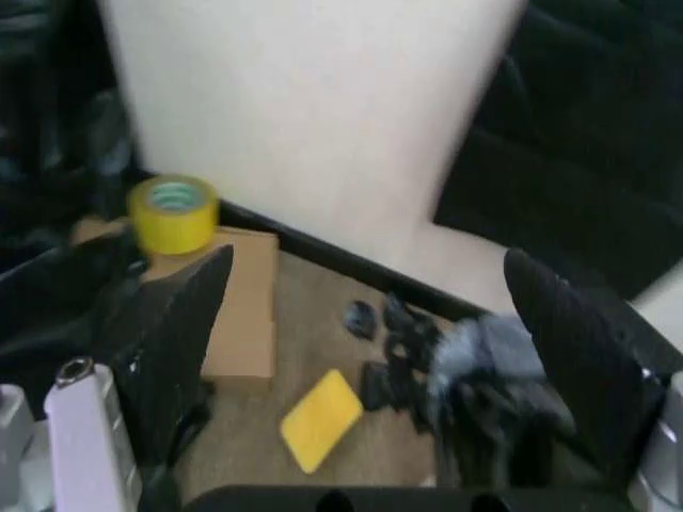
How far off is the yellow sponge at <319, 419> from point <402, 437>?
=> About 0.143 m.
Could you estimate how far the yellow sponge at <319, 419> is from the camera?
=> About 0.521 m.
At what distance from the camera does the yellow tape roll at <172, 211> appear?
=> About 0.519 m.
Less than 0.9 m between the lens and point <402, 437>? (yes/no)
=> Yes.
